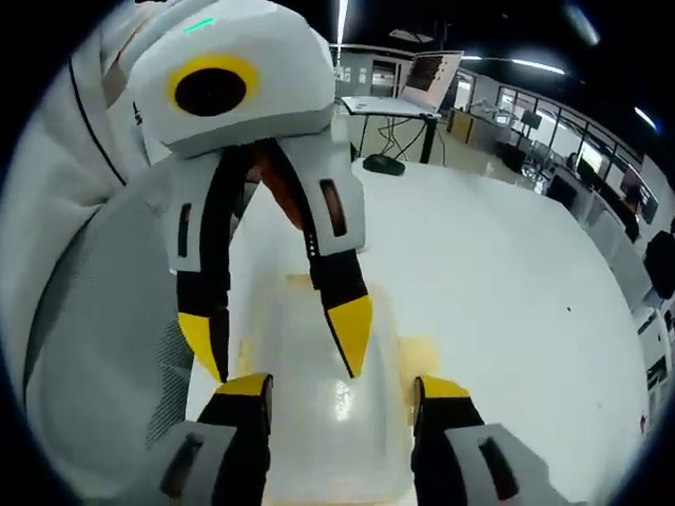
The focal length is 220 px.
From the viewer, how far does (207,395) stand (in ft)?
0.557

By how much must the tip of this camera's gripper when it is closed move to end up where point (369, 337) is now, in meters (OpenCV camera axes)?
(0.021, 0.017, 0.097)

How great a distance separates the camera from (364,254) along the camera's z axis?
0.304 metres

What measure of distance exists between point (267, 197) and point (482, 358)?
439mm

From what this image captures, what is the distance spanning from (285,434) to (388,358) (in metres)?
0.127

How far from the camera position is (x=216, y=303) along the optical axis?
0.333 feet

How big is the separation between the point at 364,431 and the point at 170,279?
279 mm

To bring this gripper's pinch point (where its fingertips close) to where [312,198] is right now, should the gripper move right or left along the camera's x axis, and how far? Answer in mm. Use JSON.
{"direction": "left", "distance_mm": 23}

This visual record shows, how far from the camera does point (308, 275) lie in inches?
10.91

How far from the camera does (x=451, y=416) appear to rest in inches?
2.43

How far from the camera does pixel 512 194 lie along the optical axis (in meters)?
0.499

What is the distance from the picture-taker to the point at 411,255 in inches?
12.04

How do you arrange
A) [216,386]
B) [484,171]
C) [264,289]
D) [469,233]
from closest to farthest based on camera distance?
[216,386]
[264,289]
[469,233]
[484,171]

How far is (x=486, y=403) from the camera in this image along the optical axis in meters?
0.167

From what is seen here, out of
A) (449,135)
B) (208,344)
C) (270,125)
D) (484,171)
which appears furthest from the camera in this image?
(449,135)

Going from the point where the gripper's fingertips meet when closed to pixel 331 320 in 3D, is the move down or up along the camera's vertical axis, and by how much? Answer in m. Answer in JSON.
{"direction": "up", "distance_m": 0.031}

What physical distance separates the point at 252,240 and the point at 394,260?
212 mm

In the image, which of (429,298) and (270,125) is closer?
(270,125)

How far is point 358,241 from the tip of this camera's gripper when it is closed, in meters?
0.073

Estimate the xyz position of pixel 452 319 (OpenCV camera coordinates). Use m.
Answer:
(0.138, 0.062, 0.238)

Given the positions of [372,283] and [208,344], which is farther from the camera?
[372,283]

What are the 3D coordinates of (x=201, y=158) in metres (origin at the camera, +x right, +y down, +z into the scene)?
(-0.067, -0.054, 0.084)

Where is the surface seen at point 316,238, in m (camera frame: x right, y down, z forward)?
(-0.010, -0.013, 0.098)

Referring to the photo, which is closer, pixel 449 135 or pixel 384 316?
pixel 384 316

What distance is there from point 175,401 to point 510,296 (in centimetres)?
46.4

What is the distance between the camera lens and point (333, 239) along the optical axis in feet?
0.319

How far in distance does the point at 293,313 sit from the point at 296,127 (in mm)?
199
